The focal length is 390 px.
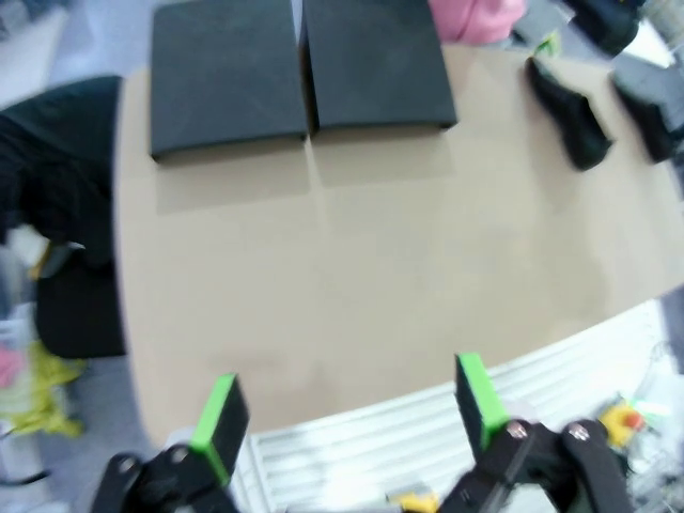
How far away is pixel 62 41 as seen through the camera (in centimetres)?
148.1

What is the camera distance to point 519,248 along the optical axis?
22.86 inches

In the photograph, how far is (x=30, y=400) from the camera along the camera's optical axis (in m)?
0.972

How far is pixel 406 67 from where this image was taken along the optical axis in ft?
1.723

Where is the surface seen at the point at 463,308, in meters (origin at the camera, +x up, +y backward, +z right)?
(-0.065, -0.539, 0.171)

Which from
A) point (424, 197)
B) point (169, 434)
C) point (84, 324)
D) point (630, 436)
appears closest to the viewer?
point (169, 434)

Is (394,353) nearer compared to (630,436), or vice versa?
(394,353)

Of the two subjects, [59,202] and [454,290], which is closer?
[454,290]

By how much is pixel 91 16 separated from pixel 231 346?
2.262m

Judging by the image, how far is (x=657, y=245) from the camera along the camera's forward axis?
65.8cm

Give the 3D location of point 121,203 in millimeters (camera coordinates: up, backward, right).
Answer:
(85, -487, -317)

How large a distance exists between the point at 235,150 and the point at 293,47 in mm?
171

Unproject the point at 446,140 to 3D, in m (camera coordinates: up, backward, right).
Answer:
(0.202, -0.604, 0.168)

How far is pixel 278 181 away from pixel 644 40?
145.5 cm

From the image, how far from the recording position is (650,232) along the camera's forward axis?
2.166ft

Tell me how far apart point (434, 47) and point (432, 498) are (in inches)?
28.45

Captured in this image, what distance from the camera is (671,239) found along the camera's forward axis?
67.4 cm

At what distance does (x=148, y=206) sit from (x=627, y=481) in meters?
1.110

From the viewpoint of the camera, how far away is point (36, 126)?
0.646 m

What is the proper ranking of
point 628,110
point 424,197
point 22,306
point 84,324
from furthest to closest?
1. point 22,306
2. point 84,324
3. point 628,110
4. point 424,197

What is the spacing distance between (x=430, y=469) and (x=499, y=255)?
0.385 metres

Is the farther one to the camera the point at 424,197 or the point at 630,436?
the point at 630,436

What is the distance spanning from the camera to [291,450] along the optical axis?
0.579m
